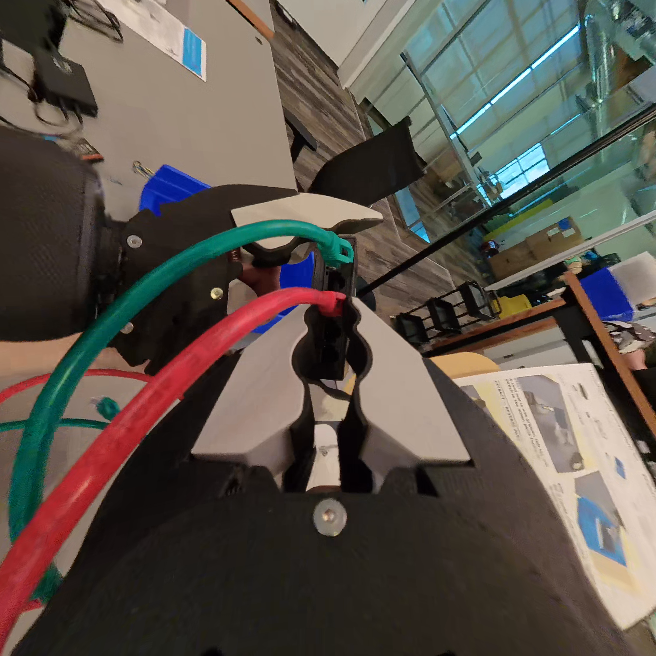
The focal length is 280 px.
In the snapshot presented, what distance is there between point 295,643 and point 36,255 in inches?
3.15

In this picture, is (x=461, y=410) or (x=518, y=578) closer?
(x=518, y=578)

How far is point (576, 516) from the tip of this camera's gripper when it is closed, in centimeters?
42.1

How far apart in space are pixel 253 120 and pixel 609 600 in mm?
1283

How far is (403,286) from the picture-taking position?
2889 millimetres

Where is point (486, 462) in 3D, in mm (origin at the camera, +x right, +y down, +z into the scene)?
(36, 31, 63)

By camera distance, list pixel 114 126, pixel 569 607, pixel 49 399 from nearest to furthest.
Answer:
pixel 569 607 < pixel 49 399 < pixel 114 126

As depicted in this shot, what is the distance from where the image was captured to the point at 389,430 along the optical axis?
6.9 cm

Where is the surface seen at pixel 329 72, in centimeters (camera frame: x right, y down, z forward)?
(1.7, -369.4, 398.6)

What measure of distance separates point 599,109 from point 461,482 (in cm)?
614.4

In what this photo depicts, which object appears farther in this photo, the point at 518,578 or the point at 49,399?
the point at 49,399

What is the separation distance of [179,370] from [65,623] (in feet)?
0.144

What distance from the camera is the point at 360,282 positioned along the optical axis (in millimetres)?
2184

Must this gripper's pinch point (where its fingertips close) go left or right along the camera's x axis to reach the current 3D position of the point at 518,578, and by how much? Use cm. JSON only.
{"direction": "right", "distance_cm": 2.9}

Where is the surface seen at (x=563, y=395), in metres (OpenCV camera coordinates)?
(0.346, 0.100, 0.404)

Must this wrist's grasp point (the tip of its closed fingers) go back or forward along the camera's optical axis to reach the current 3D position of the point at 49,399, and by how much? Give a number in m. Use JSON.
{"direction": "back", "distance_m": 0.085}

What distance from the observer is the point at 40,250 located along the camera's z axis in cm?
5.5

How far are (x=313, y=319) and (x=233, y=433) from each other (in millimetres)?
62

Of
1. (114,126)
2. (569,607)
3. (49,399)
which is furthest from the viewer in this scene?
(114,126)

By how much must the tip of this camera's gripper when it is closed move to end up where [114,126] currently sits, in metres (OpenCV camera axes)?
(-0.429, -0.389, 0.400)

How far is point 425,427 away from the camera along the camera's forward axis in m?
0.071

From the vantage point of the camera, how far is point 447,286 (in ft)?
12.756

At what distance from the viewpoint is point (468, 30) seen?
13.369 ft

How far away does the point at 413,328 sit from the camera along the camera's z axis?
2457 mm

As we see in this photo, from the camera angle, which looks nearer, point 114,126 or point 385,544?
point 385,544

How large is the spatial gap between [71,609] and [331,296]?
4.46 inches

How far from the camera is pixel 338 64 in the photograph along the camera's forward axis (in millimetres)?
4210
